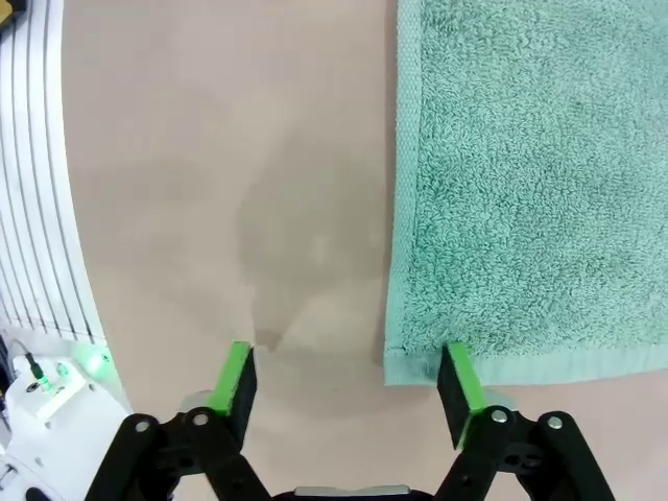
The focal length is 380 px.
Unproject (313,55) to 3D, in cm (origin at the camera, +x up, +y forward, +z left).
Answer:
(6.6, 11.4, 0.7)

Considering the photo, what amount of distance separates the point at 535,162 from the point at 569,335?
77 millimetres

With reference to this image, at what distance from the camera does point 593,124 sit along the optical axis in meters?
0.11

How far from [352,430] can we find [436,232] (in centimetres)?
10.5

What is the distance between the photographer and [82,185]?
0.14 metres

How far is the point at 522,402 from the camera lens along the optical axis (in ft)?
0.51

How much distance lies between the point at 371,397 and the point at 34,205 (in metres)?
0.38

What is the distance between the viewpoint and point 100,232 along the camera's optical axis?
14.8 cm

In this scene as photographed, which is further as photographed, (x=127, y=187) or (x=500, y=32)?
(x=127, y=187)

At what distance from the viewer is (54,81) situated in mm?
256

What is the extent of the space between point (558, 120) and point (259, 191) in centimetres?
11.0

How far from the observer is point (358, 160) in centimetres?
12.5

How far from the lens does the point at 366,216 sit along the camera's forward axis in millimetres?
132

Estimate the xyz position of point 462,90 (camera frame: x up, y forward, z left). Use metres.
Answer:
(0.054, 0.112, -0.042)

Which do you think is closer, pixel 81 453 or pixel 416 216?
pixel 416 216

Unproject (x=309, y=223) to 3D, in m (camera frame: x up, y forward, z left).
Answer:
(0.011, 0.135, 0.009)

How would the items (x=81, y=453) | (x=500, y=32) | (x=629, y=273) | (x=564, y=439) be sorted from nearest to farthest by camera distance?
(x=564, y=439)
(x=500, y=32)
(x=629, y=273)
(x=81, y=453)

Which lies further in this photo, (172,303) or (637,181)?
(172,303)

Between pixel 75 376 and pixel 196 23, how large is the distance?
404mm

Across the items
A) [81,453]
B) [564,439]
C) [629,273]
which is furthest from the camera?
[81,453]

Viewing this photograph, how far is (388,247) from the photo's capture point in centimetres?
13.5

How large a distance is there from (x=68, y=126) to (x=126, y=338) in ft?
0.35

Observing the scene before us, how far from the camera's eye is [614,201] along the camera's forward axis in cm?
11.7
